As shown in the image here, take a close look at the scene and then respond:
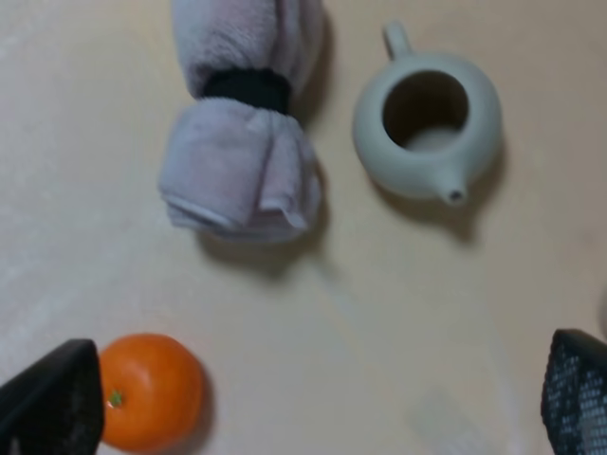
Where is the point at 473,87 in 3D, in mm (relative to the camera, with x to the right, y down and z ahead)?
(85, -71, 294)

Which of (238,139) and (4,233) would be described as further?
(4,233)

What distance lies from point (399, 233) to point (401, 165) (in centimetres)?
7.5

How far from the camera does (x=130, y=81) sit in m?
0.41

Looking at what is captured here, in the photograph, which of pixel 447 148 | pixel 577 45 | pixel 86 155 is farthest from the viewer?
pixel 86 155

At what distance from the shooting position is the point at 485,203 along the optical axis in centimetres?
35.2

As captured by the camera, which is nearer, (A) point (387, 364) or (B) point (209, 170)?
(B) point (209, 170)

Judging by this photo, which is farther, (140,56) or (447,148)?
(140,56)

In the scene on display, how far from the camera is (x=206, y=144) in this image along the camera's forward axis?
29.6 centimetres

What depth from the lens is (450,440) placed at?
1.133 feet

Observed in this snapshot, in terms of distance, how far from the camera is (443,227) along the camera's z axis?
356 millimetres

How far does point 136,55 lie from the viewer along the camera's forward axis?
416mm

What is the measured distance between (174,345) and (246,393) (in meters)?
0.06

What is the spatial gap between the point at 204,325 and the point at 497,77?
24.3cm

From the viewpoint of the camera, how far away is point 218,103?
0.992 feet

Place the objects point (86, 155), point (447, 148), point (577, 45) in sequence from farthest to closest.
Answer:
point (86, 155) → point (577, 45) → point (447, 148)

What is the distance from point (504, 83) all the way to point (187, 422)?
277 millimetres

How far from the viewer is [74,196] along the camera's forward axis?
16.20 inches

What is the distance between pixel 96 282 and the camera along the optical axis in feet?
1.31

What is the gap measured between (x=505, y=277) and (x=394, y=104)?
0.403 feet

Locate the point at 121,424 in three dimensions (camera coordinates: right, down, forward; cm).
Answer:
(-10.0, 10.7, 31.8)

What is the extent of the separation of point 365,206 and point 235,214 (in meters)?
0.11

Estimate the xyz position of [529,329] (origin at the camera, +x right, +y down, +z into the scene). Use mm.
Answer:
(131, 59, 342)
